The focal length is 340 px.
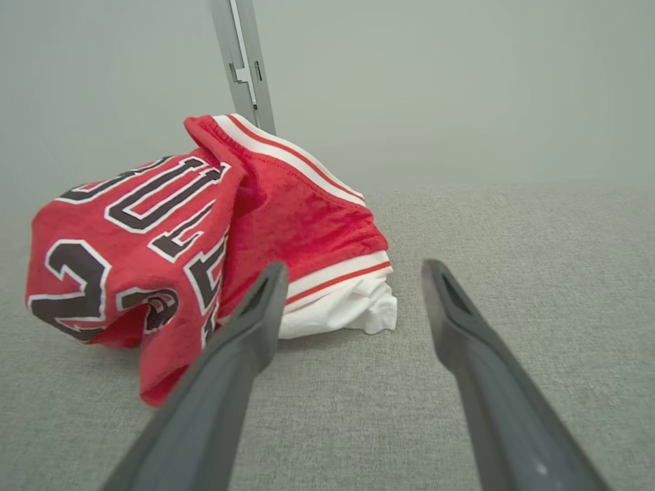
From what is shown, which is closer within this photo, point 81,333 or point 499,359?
point 499,359

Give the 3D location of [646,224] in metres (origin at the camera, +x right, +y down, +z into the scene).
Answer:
(0.319, -0.021, 0.315)

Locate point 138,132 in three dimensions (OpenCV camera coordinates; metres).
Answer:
(-0.423, -0.253, 0.761)

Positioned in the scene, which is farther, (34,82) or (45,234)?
(34,82)

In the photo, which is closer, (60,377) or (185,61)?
(60,377)

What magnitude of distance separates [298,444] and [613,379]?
0.607 ft

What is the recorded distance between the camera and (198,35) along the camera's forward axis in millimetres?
645

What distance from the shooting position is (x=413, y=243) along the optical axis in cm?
30.9

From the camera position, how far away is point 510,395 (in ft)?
0.21

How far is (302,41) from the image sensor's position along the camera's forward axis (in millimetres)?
635

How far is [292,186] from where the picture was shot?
0.20 metres

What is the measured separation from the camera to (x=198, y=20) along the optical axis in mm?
631

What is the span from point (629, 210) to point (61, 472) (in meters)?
0.52

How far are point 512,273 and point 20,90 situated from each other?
1.01 meters

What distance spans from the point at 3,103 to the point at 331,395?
3.267 ft

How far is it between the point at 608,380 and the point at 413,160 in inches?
24.34

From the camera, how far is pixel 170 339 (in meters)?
0.18

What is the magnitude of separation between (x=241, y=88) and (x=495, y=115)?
20.67 inches

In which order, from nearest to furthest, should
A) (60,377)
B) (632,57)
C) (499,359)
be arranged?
(499,359) < (60,377) < (632,57)

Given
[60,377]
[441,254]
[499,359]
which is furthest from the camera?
[441,254]

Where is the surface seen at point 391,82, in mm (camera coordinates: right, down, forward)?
(128, -323, 659)

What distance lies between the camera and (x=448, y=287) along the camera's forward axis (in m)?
0.09

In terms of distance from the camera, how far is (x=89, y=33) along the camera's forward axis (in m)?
0.66
